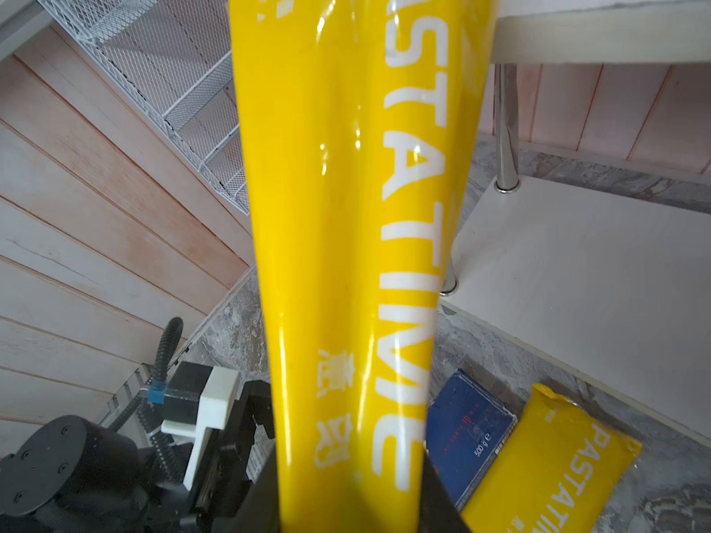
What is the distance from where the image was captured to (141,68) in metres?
0.401

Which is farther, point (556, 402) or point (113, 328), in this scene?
point (113, 328)

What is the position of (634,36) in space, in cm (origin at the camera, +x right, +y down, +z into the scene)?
(8.3, -6.4, 9.3)

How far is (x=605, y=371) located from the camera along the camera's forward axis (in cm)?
28.2

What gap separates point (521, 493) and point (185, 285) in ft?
1.976

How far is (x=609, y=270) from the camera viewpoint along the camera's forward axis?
1.052 ft

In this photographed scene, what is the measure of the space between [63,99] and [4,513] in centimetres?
43.0

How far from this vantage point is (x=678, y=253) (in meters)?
0.307

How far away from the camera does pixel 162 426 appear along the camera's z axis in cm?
20.9

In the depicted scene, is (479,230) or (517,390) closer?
(517,390)

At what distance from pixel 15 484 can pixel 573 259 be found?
0.506 metres

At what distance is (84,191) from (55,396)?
35.3 centimetres

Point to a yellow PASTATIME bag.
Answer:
(349, 231)

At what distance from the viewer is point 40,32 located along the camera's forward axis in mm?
309

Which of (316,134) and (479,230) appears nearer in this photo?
(316,134)

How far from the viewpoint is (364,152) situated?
0.061 metres

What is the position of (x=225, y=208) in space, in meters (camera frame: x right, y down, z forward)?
(-0.262, -0.107, 0.578)

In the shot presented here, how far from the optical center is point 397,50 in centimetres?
5.7
